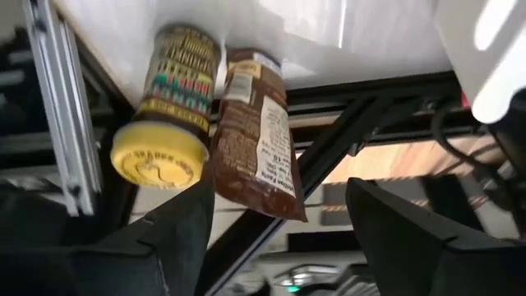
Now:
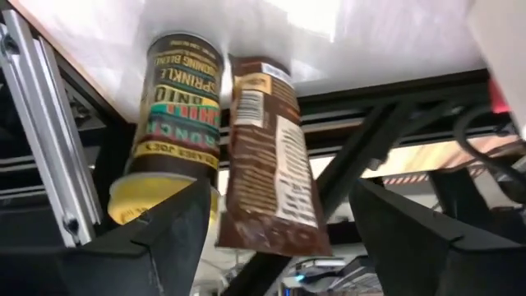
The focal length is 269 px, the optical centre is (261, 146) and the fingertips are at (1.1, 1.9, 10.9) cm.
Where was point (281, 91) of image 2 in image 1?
[270, 77]
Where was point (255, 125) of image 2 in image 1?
[243, 100]
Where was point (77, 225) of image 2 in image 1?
[80, 191]
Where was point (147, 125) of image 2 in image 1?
[149, 90]
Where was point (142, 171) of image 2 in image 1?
[144, 120]
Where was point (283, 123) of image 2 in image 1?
[269, 103]
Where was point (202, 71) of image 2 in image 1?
[200, 53]
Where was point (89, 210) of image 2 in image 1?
[92, 181]
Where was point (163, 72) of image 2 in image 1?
[166, 51]
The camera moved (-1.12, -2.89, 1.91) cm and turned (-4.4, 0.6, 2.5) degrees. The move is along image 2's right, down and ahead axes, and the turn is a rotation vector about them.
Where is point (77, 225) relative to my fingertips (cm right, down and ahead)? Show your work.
In image 1: (80, 191)
Lens distortion: small
Corrected for the turn = (80, 191) rotated by (4.4, -0.6, -2.5) degrees = (80, 178)
Disparity in y = 178 - 225 = -47 px
Pixels from centre = 178 - 146 = 32 px
Depth = (focal length × move down - pixels from centre × move ahead) / disparity = (269 × (-2.89) - 32 × 1.91) / (-47) = (-777.41 - 61.12) / (-47) = -838.53 / (-47) = 17.8 cm
Right of the camera ≈ -12.4 cm
Down from the camera ≈ 5.3 cm
Offset = (right, down, depth) - fingertips = (-12.4, 5.3, 17.8) - (1.1, 1.9, 10.9) = (-13.5, 3.4, 6.9) cm
Between the fingers? no
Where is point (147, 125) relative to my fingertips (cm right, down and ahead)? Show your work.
In image 1: (149, 90)
Lens distortion: small
Corrected for the turn = (149, 90) rotated by (4.4, -0.6, -2.5) degrees = (141, 73)
Disparity in y = 73 - 125 = -52 px
Pixels from centre = 73 - 146 = -73 px
Depth = (focal length × move down - pixels from centre × move ahead) / disparity = (269 × (-2.89) - (-73) × 1.91) / (-52) = (-777.41 - (-139.43)) / (-52) = -637.98 / (-52) = 12.3 cm
Right of the camera = (x - centre x) × depth / focal length = (147 - 261) × 12.3 / 269 = -5.2 cm
Down from the camera = (y - centre y) × depth / focal length = (125 - 146) × 12.3 / 269 = -1.0 cm
Offset = (right, down, depth) - fingertips = (-5.2, -1.0, 12.3) - (1.1, 1.9, 10.9) = (-6.3, -2.9, 1.4) cm
Between the fingers? no
